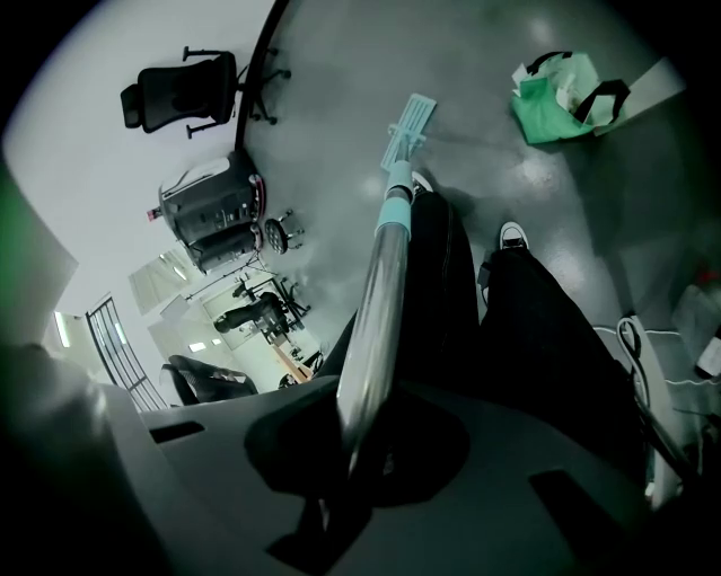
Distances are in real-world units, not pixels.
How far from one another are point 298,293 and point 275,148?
5.987 ft

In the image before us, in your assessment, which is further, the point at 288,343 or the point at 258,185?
the point at 288,343

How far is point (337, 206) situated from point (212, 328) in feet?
25.86

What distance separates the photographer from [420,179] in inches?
25.13

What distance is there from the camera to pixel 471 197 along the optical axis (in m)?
0.55

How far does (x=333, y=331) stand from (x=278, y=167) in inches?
78.02

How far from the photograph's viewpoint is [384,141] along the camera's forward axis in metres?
0.65

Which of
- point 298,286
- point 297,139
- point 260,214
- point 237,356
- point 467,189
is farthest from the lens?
point 237,356

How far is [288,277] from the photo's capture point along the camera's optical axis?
237.6cm

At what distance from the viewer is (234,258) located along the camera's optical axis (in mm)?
2297

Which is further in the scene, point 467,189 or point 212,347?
point 212,347

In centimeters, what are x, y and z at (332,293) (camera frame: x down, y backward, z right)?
(5.7, -168.9, -28.3)

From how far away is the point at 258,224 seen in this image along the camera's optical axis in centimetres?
218.5

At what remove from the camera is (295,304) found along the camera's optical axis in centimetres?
240.8

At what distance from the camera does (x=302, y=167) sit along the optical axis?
1.06 meters

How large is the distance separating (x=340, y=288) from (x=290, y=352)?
205.85 inches

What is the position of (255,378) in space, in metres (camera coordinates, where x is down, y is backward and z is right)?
(3.739, -5.928, -4.354)

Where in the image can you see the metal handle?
[378,294]
